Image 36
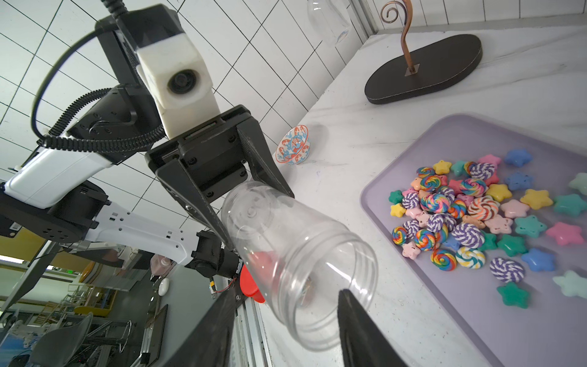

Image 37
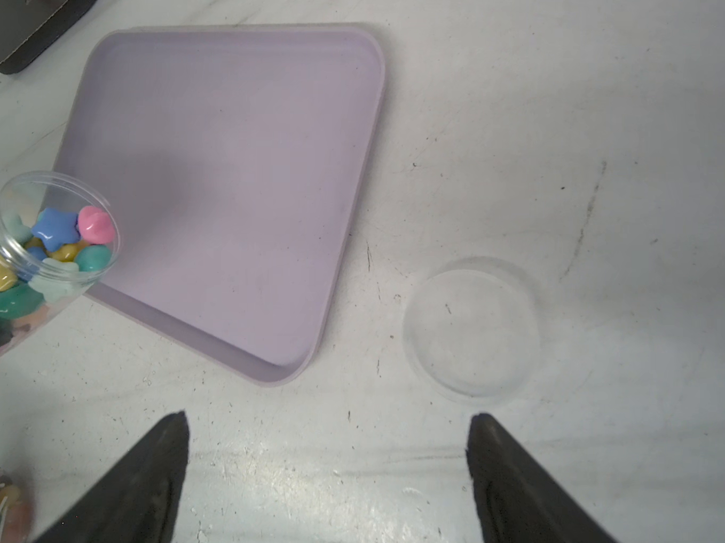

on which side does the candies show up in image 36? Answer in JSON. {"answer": "right"}
